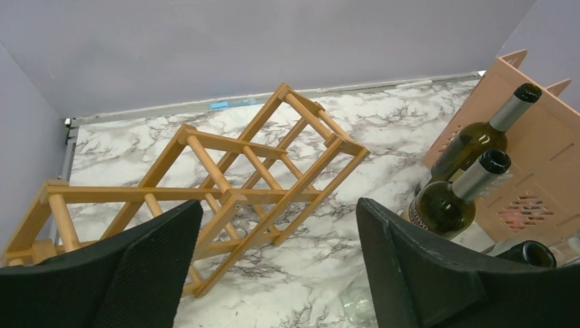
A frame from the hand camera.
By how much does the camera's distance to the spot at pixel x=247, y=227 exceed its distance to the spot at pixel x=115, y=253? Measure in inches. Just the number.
18.6
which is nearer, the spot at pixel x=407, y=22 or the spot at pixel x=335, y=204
spot at pixel x=335, y=204
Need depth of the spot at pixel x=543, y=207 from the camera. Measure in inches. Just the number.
18.7
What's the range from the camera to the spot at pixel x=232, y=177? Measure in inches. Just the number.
24.0
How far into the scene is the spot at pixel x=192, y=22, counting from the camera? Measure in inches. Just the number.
22.8
